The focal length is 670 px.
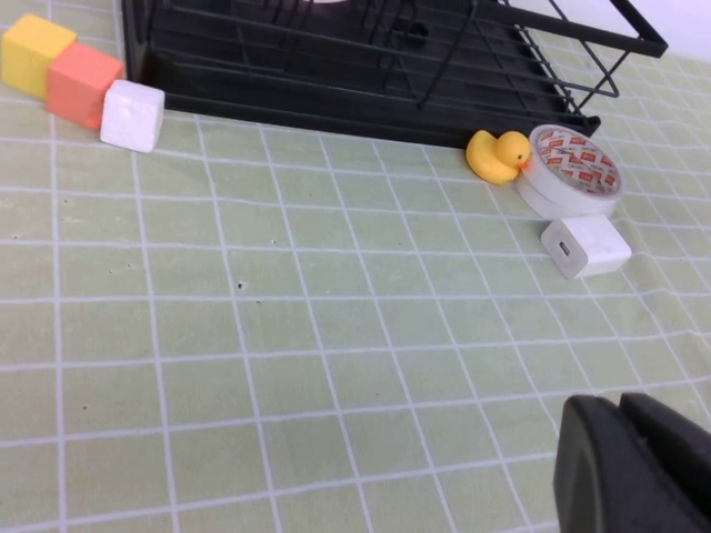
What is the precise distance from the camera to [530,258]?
53.8 cm

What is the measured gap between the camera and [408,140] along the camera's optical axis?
1.889 feet

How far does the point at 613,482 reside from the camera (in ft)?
0.275

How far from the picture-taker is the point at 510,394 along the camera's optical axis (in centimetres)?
43.8

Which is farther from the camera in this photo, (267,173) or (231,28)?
(231,28)

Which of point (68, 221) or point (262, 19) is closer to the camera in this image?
point (68, 221)

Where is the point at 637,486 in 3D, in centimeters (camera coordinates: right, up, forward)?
(3.5, -2.6, 8.2)

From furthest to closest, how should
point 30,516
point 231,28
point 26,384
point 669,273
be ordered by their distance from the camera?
point 669,273 > point 231,28 > point 26,384 > point 30,516

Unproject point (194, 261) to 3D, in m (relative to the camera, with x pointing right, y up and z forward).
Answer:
(-0.097, 0.009, 0.413)

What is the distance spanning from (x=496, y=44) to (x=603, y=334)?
352mm

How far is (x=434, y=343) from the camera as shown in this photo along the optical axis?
1.451 feet

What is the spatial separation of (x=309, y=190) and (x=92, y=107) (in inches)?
6.07

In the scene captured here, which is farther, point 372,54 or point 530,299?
point 372,54

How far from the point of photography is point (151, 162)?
0.453 metres

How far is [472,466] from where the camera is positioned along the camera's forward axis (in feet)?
1.286

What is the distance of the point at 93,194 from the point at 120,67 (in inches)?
3.67

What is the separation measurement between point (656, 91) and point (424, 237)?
0.511 m

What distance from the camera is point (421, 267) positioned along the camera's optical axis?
48.5cm

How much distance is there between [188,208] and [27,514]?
0.690 ft

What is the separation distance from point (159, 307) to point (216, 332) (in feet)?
0.115

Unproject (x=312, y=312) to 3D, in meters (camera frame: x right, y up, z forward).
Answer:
(-0.025, -0.023, 0.422)

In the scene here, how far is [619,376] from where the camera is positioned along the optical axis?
48.6 centimetres

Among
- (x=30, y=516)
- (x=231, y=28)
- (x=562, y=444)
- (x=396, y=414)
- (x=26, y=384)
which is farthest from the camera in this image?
(x=231, y=28)
